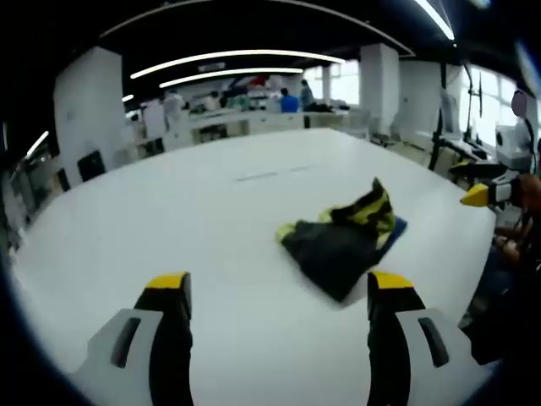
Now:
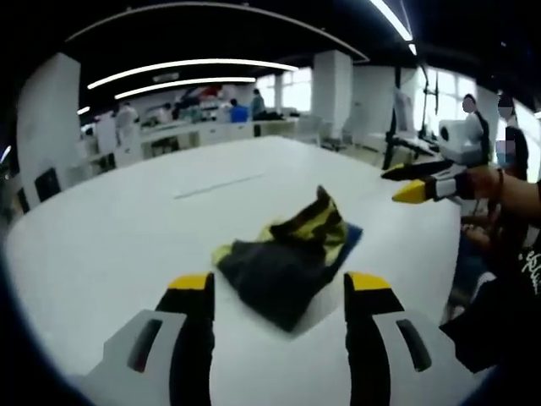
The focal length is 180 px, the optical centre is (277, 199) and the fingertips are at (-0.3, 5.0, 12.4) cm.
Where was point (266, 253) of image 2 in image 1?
[327, 232]
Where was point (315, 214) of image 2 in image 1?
[371, 202]
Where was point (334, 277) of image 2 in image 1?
[379, 261]
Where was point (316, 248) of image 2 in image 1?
[371, 231]
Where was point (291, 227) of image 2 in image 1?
[349, 212]
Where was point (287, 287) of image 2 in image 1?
[344, 262]
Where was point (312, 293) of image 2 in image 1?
[361, 272]
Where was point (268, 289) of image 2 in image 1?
[325, 264]
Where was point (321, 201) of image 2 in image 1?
[376, 191]
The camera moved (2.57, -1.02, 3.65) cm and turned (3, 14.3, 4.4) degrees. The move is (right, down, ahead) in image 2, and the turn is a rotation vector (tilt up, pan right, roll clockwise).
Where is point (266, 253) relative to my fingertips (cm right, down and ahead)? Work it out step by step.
Same point in image 1: (327, 232)
Lens distortion: too large to triangulate
Depth by eye ≈ 22.3 cm
Right of the camera ≈ -1.4 cm
Down from the camera ≈ 6.9 cm
From the fingertips = (right, down, depth) - fingertips = (-1.4, 6.9, 22.3) - (-0.3, 5.0, 12.4) = (-1.1, 1.9, 9.9) cm
If I closed now, would that point be between the fingertips? no
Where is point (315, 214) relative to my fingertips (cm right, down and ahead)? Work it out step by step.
Same point in image 1: (371, 202)
Lens distortion: small
Without the rotation = (371, 202) rotated by (-3, -14.3, -4.4) degrees = (320, 206)
Disparity in y = 206 - 214 = -8 px, too small to triangulate
Depth by eye ≈ 24.2 cm
Right of the camera = (x - centre x) * depth / focal length = (315 - 277) * 24.2 / 180 = 5.1 cm
Down from the camera = (y - centre y) * depth / focal length = (214 - 199) * 24.2 / 180 = 2.0 cm
From the fingertips = (right, down, depth) - fingertips = (5.1, 2.0, 24.2) - (-0.3, 5.0, 12.4) = (5.4, -3.0, 11.8) cm
If I closed now, would that point be between the fingertips? no
